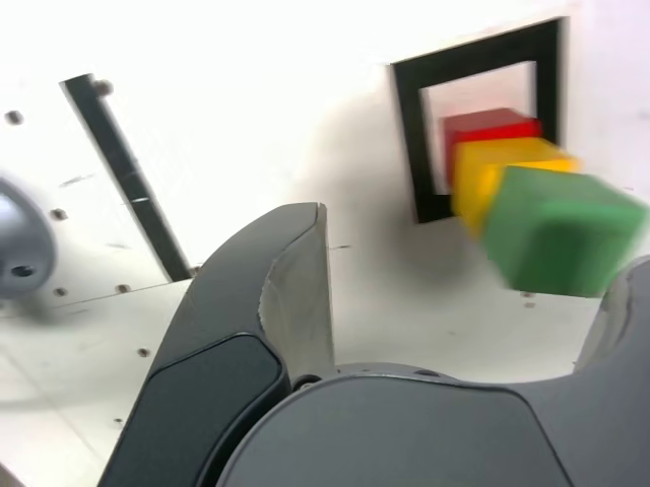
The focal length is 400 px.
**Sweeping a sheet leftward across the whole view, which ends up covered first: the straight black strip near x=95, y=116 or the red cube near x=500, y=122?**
The red cube.

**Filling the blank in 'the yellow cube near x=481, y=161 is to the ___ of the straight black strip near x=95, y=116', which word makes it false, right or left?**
Left.

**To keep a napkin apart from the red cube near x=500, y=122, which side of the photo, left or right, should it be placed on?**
Left.

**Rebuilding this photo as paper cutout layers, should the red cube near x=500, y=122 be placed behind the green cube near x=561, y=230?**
Yes.

